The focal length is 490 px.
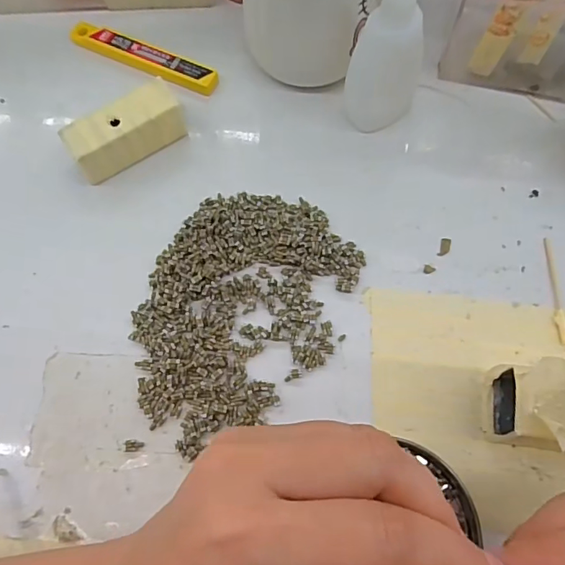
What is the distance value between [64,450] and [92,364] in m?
0.04

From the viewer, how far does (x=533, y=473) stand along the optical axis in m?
0.22

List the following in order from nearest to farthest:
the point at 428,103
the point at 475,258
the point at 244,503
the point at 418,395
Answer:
the point at 244,503
the point at 418,395
the point at 475,258
the point at 428,103

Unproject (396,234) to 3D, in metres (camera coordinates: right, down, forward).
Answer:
(0.063, -0.027, 0.270)

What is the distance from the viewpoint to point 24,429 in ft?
0.77

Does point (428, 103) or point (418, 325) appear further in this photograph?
point (428, 103)

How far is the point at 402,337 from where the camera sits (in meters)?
0.25

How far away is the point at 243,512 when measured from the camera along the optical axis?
4.70 inches

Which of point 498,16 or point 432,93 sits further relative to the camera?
point 432,93

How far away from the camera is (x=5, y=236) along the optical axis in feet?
0.91

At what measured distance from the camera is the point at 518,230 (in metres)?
0.27

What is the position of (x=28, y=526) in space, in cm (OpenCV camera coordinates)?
(-11.6, 11.1, 22.0)

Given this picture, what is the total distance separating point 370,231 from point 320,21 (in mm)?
117

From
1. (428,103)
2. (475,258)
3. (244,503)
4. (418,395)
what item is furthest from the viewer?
(428,103)

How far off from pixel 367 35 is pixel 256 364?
17.7 cm

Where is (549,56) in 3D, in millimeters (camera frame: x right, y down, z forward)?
(151, -128, 276)

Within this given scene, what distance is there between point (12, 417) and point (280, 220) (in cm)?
16.8

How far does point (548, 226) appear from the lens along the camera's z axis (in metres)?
0.27

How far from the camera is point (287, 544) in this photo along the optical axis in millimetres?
116

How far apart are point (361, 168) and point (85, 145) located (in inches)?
6.04

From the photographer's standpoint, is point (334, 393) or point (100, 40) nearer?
point (334, 393)

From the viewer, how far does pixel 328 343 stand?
245mm

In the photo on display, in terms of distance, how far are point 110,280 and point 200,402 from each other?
0.277 feet
